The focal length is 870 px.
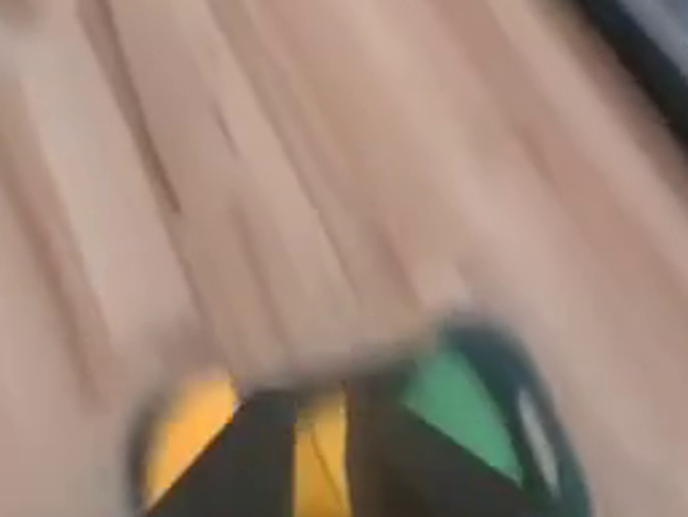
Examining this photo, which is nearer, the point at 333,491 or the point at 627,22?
the point at 333,491

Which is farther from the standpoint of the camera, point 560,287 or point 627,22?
point 627,22

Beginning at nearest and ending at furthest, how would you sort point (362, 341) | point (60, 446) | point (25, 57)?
1. point (60, 446)
2. point (362, 341)
3. point (25, 57)

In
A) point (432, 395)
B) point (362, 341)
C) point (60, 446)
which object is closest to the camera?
point (432, 395)

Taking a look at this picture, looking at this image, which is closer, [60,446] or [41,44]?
[60,446]

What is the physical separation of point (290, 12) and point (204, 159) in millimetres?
108

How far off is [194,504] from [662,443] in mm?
349

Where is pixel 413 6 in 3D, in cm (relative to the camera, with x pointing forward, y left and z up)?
(49.4, -3.7, 14.1)

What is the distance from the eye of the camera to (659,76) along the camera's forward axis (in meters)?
0.465

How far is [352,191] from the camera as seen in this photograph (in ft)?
1.425

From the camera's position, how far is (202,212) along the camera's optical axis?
16.69 inches

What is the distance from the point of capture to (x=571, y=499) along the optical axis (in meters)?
0.322

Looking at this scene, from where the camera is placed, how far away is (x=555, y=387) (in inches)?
15.40

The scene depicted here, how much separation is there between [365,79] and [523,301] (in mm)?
147

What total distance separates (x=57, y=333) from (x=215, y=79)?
0.163 m

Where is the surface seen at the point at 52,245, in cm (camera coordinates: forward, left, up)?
(41.0, 14.3, 0.6)

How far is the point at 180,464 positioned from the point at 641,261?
24.2cm

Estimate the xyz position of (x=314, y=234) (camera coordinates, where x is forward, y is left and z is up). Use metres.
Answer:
(0.422, 0.016, 0.012)

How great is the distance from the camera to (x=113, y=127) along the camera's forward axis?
0.445 metres

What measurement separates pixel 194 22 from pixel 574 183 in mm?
221

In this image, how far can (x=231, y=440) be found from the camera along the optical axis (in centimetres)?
8.6

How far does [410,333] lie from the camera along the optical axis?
40.0 cm

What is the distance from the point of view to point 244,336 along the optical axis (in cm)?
39.4
